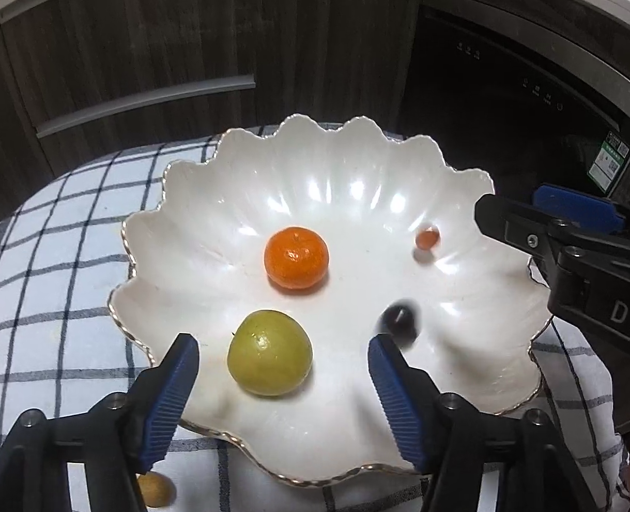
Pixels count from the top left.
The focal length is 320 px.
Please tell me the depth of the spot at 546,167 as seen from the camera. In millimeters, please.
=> 427
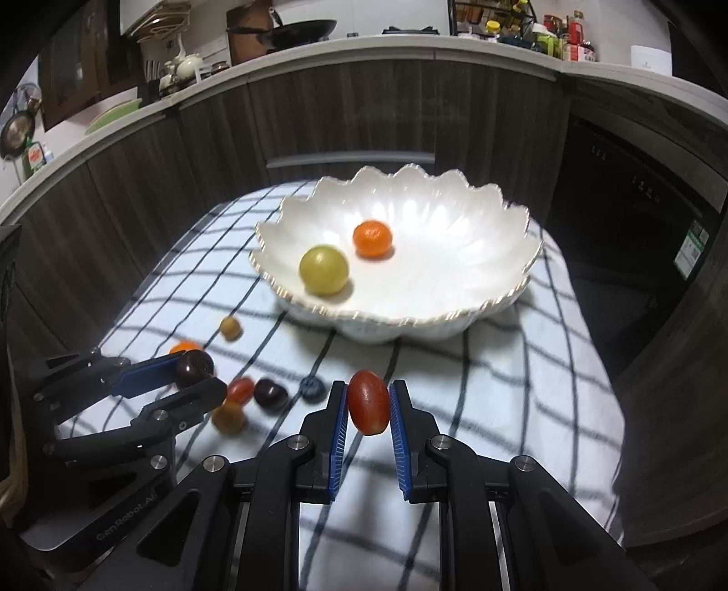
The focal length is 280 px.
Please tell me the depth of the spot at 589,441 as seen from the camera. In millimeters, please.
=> 147
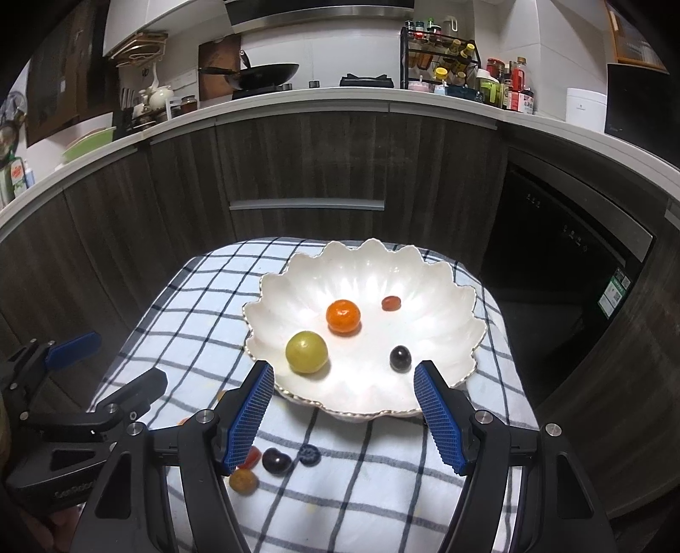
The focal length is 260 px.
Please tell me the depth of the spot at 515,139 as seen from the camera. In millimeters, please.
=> 572
